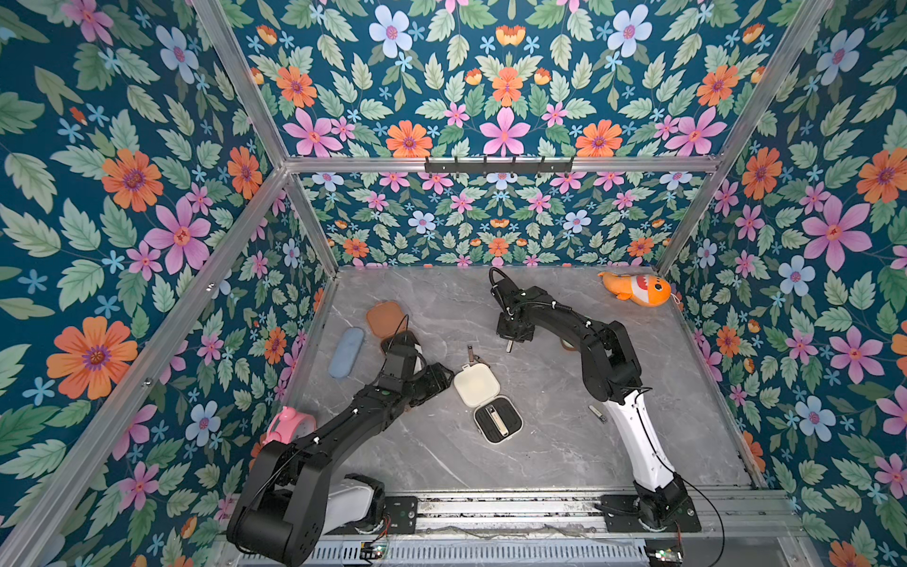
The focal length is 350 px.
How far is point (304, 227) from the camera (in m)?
1.090
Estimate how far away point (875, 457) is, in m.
0.605
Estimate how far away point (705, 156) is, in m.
0.946
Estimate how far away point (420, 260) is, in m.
1.241
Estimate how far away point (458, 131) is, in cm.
89.1
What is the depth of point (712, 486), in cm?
80.8
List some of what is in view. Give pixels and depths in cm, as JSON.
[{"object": "small silver nail clipper", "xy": [594, 411], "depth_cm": 90.0}, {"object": "orange clownfish plush toy", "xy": [644, 289], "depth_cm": 105.8}, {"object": "black hook rail", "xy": [455, 167], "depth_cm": 93.9}]
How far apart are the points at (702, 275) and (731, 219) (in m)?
0.194
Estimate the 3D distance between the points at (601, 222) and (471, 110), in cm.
54.2
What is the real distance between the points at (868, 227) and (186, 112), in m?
1.268
